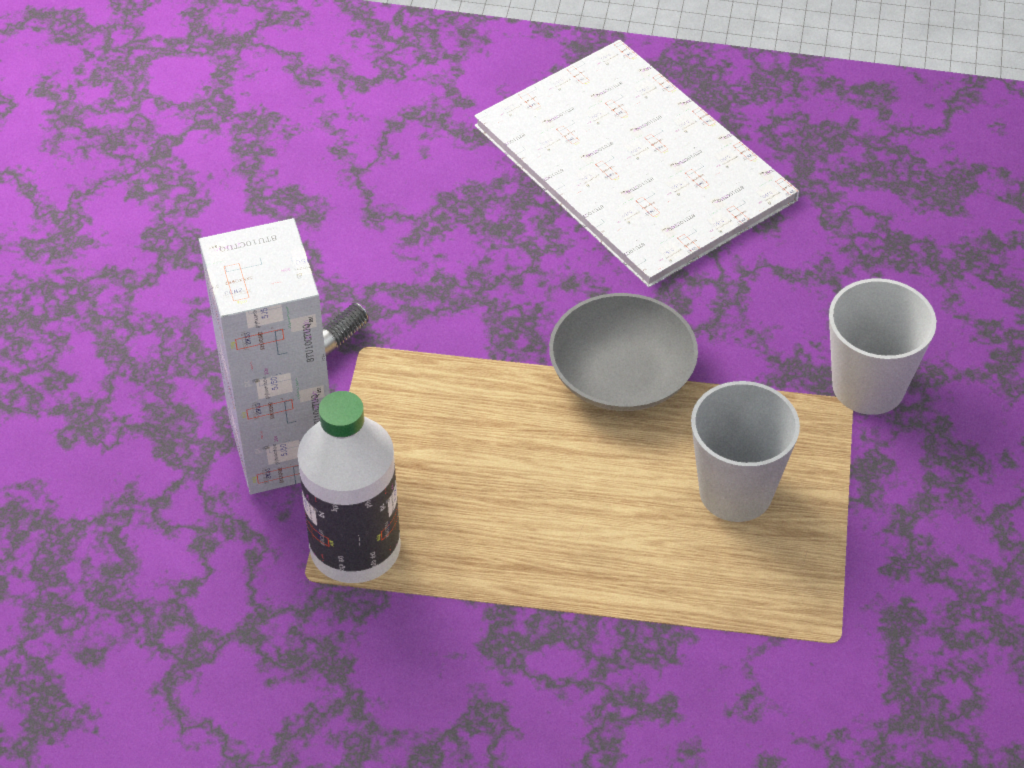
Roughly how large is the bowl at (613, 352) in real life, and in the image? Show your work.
True size: about 11.4 cm
Opposite edges: (549, 352), (697, 352)
Size in pixels = 697 - 549 = 148 px
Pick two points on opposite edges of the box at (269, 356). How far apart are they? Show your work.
True size: about 7.5 cm
Opposite edges: (220, 365), (324, 347)
Size in pixels = sqrt((324 - 220)^2 + (365 - 347)^2) = 106 px
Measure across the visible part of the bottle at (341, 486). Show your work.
True size: about 6.4 cm
Opposite edges: (302, 490), (395, 483)
Size in pixels = sqrt((395 - 302)^2 + (490 - 483)^2) = 93 px
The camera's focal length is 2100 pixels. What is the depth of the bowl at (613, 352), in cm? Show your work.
Depth = focal length * true size / size in pixels = 2100 * 11.4 / 148 = 161.8 cm
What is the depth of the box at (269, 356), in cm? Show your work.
Depth = focal length * true size / size in pixels = 2100 * 7.5 / 106 = 148.6 cm
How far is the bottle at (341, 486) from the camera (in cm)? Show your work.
Depth = focal length * true size / size in pixels = 2100 * 6.4 / 93 = 144.5 cm
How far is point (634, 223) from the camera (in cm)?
172.3
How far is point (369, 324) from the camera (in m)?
1.670
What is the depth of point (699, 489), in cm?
155.3
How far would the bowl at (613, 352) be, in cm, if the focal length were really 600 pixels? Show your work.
Depth = focal length * true size / size in pixels = 600 * 11.4 / 148 = 46.2 cm
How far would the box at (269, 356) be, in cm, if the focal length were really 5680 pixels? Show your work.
Depth = focal length * true size / size in pixels = 5680 * 7.5 / 106 = 401.9 cm
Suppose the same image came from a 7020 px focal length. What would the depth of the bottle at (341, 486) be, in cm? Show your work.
Depth = focal length * true size / size in pixels = 7020 * 6.4 / 93 = 483.1 cm
